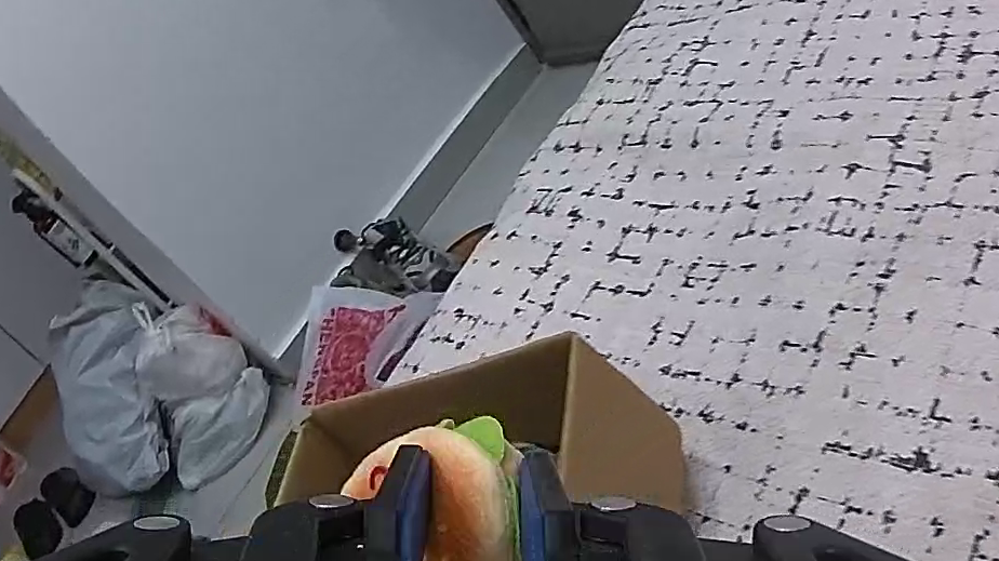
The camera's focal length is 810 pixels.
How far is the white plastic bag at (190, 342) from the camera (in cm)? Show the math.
Physical size: about 16.5 cm
Edge pixels: (190, 306), (190, 399)
Apparent size = 399 - 306 = 93 px
Distance from the camera = focal length * physical size / apparent size = 810 * 16.5 / 93 = 143.7 cm
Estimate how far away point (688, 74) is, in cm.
52.2
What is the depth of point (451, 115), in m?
1.64
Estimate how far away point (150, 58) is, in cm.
123.6
